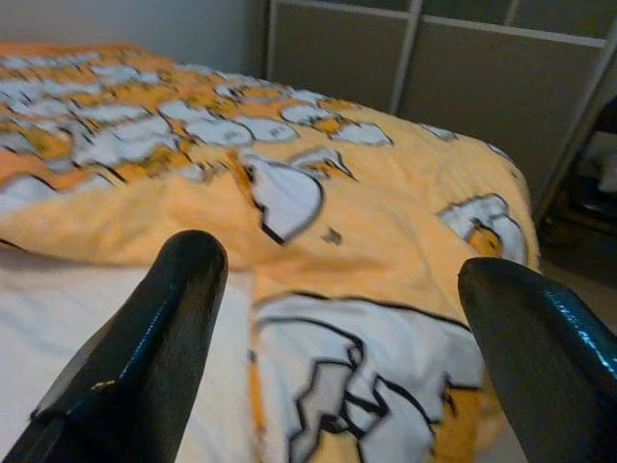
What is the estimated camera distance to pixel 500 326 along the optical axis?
0.085 meters

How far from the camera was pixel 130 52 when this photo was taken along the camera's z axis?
1.165 m

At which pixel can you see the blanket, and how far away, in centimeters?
[386,241], 39.4 centimeters

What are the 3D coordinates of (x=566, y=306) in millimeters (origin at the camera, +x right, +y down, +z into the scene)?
(46, 13, 71)

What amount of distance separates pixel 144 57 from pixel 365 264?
108.4 centimetres

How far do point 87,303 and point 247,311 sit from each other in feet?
0.424

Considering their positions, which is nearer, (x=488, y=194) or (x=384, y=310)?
(x=384, y=310)

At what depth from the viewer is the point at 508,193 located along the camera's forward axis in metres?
0.656

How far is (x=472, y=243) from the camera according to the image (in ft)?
1.655

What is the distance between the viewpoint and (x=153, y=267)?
8.4cm

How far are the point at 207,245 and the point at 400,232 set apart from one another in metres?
0.334

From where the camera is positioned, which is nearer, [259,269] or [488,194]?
[259,269]

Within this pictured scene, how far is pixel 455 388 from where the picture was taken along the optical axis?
0.348 m

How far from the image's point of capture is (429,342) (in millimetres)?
338

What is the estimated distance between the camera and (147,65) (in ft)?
3.425

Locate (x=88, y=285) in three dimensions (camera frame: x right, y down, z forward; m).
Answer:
(-0.191, 0.044, 0.335)

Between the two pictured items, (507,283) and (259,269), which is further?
(259,269)

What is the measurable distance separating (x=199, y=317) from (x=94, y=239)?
0.320 metres
